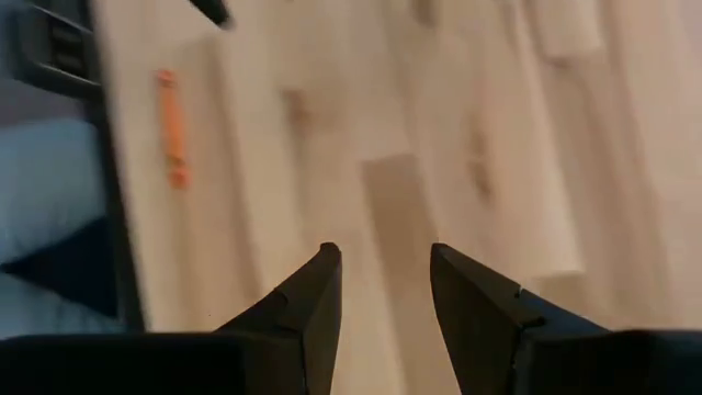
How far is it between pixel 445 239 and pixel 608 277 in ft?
0.35

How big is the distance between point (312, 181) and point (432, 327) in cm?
13.2

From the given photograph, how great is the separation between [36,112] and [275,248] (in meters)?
0.64

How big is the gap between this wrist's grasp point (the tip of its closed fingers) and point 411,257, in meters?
0.14

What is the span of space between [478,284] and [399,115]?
0.622 ft

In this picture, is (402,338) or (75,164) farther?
(75,164)

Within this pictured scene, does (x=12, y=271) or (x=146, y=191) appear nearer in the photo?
(x=146, y=191)

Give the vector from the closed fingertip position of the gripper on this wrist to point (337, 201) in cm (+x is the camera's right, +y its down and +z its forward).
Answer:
(-2.6, -1.5, 14.5)

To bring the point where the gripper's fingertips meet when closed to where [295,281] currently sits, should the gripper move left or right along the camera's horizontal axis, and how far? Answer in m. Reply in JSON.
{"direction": "left", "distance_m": 0.024}

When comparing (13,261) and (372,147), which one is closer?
(372,147)

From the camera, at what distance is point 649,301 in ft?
0.75

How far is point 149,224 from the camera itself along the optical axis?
0.27m

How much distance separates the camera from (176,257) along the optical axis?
26.7cm

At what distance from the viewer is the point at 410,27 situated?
0.822 ft

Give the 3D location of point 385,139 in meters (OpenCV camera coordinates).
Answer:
(0.019, -0.040, 0.251)

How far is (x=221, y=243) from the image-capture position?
0.864ft

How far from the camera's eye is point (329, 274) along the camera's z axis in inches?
3.18

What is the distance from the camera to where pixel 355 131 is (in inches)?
9.99

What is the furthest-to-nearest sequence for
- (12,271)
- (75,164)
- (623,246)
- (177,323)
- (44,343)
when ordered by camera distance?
(12,271), (75,164), (177,323), (623,246), (44,343)

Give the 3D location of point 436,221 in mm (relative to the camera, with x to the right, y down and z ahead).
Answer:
(53, 17, 246)

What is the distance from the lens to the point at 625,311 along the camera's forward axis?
23.1 cm

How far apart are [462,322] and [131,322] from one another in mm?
281

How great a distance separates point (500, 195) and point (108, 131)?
0.30 m

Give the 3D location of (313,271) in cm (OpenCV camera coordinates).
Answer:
(-1.1, 1.7, 8.3)

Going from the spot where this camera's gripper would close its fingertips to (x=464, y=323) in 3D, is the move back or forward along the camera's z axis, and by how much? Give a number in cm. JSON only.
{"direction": "back", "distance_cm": 2.9}

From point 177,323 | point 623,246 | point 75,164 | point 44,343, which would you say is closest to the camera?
point 44,343

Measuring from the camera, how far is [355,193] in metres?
0.25
